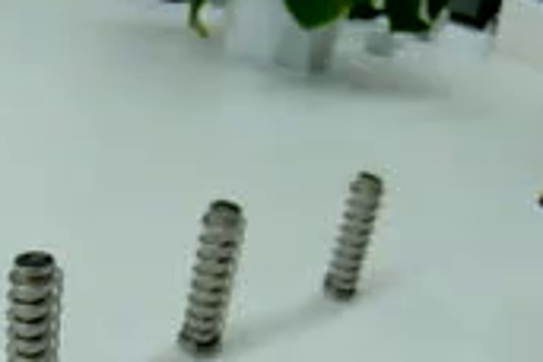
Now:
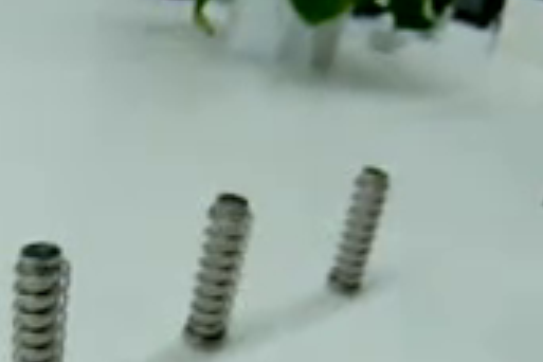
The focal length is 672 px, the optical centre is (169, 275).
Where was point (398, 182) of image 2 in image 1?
[393, 187]
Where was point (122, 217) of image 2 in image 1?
[118, 222]
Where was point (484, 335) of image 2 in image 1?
[479, 337]
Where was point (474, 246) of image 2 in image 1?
[470, 248]
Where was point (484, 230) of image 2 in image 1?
[480, 232]
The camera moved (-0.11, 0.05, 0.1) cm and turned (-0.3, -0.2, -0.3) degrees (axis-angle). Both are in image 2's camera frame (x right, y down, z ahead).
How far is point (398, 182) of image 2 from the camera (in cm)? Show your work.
Match in image 1: (393, 187)
Lens distortion: too large to triangulate
Depth ≈ 45.1 cm
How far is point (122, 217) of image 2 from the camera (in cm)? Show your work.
Match in image 1: (118, 222)
Lens distortion: small
Corrected for the turn = (118, 222) rotated by (0.3, 0.2, 0.3) degrees = (121, 218)
Disparity in x = 121 − 122 = -1 px, too small to triangulate
Depth ≈ 34.0 cm
